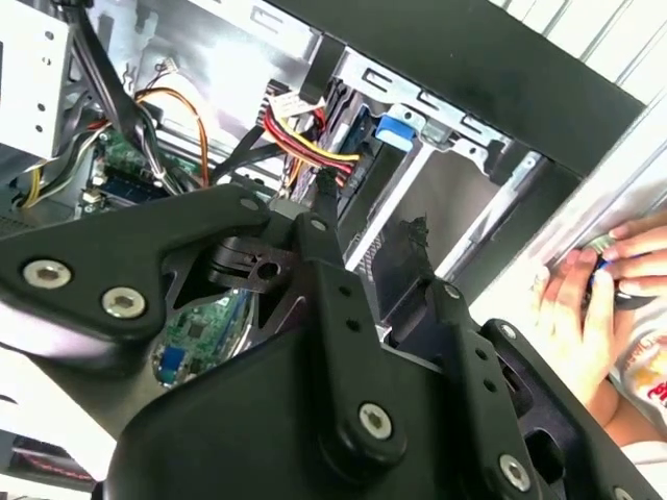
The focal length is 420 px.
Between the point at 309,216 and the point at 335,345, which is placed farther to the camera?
the point at 309,216

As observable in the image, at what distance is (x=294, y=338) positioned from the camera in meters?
0.081

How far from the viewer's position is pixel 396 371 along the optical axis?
8.5 centimetres

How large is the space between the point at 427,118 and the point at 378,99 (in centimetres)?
2.9

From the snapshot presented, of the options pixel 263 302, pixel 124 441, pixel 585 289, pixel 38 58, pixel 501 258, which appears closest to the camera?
pixel 124 441

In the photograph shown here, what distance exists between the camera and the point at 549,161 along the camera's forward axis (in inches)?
7.15

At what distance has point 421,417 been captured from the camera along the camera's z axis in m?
0.077

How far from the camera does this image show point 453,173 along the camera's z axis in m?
0.285

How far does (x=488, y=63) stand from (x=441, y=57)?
18 mm

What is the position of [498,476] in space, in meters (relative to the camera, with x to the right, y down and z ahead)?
(0.026, 0.036, 0.064)

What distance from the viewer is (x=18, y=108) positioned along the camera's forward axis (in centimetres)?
17.2

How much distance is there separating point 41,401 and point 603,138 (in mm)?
207

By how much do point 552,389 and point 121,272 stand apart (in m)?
0.097

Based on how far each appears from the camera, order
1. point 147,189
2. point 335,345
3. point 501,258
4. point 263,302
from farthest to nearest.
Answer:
point 147,189 > point 501,258 > point 263,302 > point 335,345

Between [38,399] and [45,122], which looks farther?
[45,122]

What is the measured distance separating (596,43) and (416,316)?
314 mm

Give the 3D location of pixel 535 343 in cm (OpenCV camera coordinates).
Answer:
(22.8, 10.7, 46.0)

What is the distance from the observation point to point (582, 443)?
85mm

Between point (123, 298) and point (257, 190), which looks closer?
point (123, 298)

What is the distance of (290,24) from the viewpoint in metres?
0.151

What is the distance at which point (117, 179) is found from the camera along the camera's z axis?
13.22 inches

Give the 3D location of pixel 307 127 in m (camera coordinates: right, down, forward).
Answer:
(-0.014, -0.073, 0.252)
